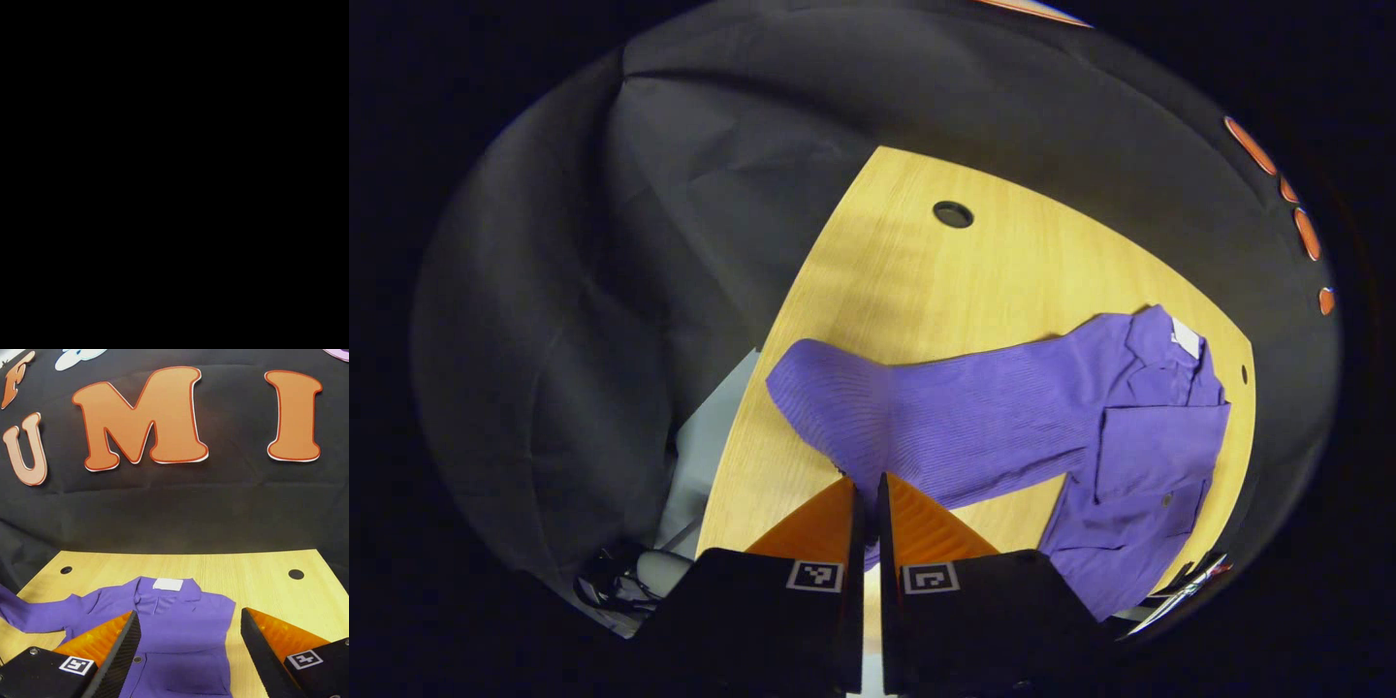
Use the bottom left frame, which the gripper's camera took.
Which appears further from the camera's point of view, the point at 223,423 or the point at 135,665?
the point at 223,423

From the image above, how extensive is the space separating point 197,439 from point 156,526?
1.136ft

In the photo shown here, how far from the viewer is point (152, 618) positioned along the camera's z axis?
0.469 m

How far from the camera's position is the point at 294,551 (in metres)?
0.679

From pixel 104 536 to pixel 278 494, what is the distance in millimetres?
630

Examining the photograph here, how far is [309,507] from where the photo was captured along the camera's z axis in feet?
1.768

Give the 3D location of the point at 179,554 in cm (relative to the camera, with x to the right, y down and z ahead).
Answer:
(1.6, 13.3, 76.2)

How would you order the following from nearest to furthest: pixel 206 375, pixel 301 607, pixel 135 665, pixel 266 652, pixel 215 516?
pixel 266 652, pixel 135 665, pixel 206 375, pixel 301 607, pixel 215 516

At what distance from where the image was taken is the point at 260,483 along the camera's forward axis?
522 millimetres

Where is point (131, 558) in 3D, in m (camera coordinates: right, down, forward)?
(-0.168, 0.153, 0.770)

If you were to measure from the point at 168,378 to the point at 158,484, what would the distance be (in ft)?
1.121

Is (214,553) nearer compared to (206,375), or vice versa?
(206,375)

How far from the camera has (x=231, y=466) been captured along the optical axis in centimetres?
50.4

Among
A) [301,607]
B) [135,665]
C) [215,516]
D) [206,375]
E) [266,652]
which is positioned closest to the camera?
[266,652]

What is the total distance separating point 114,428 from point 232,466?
340 millimetres

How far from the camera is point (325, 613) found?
378mm

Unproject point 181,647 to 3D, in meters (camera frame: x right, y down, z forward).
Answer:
(0.011, 0.310, 0.370)

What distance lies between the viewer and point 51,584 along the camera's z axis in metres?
0.623

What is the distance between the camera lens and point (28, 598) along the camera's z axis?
1.753ft

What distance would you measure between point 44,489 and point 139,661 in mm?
703

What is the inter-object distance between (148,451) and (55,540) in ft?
2.055

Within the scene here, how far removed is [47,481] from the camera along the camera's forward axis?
0.623 metres

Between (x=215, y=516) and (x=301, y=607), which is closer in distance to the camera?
(x=301, y=607)
